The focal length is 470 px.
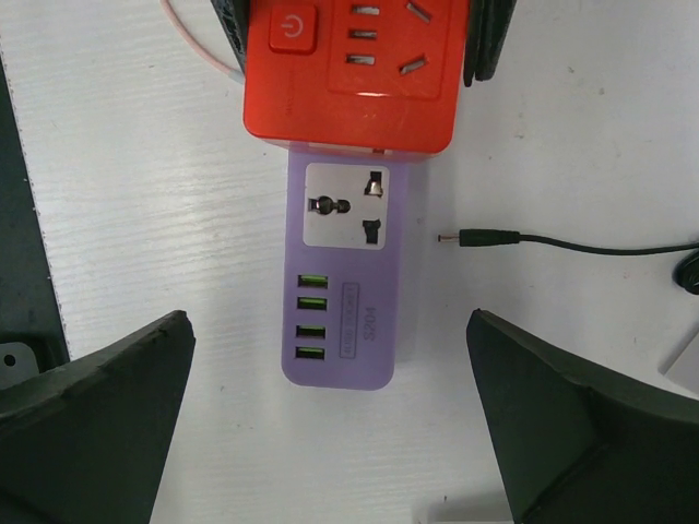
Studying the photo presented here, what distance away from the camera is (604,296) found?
0.221 meters

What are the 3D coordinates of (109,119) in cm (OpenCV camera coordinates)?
(-11.2, -6.7, 21.7)

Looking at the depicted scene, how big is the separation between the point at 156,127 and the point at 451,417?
19.7cm

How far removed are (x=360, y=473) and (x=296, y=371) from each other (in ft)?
0.244

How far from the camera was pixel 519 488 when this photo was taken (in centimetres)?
11.1

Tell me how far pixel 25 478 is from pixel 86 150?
190 mm

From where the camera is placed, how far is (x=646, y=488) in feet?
0.219

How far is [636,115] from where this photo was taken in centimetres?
21.0

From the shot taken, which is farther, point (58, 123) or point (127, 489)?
point (58, 123)

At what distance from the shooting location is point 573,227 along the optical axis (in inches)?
8.55

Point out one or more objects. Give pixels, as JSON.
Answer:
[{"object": "thin black cable", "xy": [569, 243]}]

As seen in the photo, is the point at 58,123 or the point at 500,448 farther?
the point at 58,123

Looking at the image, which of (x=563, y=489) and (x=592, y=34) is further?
(x=592, y=34)

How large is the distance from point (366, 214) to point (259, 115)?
0.208 feet

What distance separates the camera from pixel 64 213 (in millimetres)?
223

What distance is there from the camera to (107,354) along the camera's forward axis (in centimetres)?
10.3

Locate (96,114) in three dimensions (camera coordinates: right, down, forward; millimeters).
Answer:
(-119, -69, 217)

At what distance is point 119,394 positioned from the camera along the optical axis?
98mm
